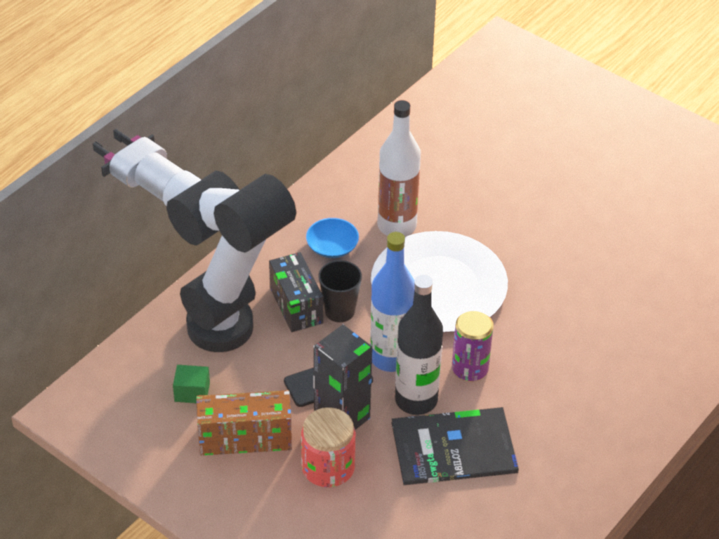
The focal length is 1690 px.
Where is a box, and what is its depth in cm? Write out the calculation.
Position in the image: (295, 292)
Edges: (280, 257), (312, 326)
Apparent span = √((312 - 280)² + (326 - 257)²) = 76 px
Physical span ≈ 13.9 cm
Depth = focal length · physical span / apparent span = 1690 · 13.9 / 76 = 309.1 cm
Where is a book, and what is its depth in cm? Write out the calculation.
Position in the image: (453, 446)
Edges: (397, 451), (511, 439)
Apparent span = √((511 - 397)² + (451 - 439)²) = 115 px
Physical span ≈ 19.7 cm
Depth = focal length · physical span / apparent span = 1690 · 19.7 / 115 = 289.5 cm
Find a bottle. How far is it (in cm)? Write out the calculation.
Position in the image: (419, 352)
Edges: (397, 343), (441, 346)
Apparent span = √((441 - 397)² + (346 - 343)²) = 44 px
Physical span ≈ 7.4 cm
Depth = focal length · physical span / apparent span = 1690 · 7.4 / 44 = 284.2 cm
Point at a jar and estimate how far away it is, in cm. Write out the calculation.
Position in the image: (328, 447)
Edges: (328, 408), (328, 486)
Apparent span = 486 - 408 = 78 px
Physical span ≈ 13.3 cm
Depth = focal length · physical span / apparent span = 1690 · 13.3 / 78 = 288.2 cm
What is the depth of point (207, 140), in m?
3.322
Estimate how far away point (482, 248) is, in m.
3.189
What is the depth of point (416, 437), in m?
2.884
